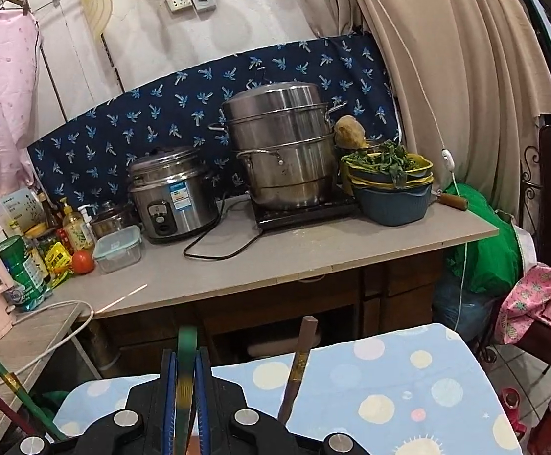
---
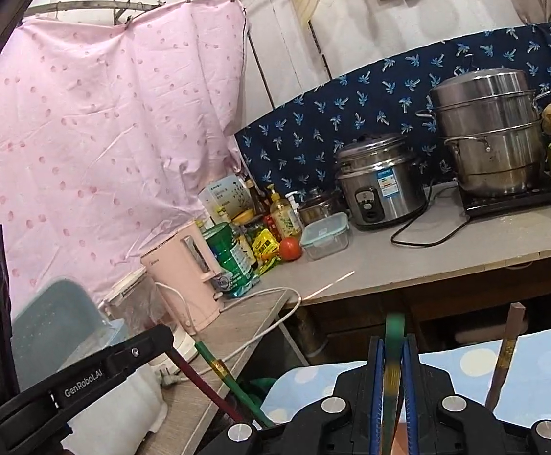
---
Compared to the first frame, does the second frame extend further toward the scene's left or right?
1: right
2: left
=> 2
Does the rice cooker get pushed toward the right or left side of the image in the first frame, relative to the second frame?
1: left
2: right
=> 1
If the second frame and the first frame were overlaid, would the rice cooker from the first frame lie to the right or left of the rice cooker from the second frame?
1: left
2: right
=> 1
